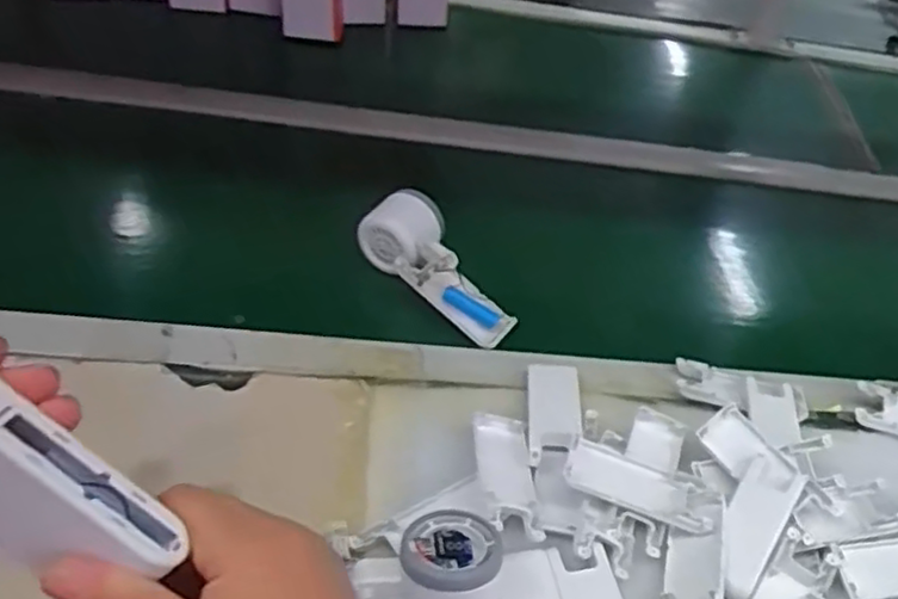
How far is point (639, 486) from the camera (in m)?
0.535
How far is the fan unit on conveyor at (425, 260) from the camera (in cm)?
67.7
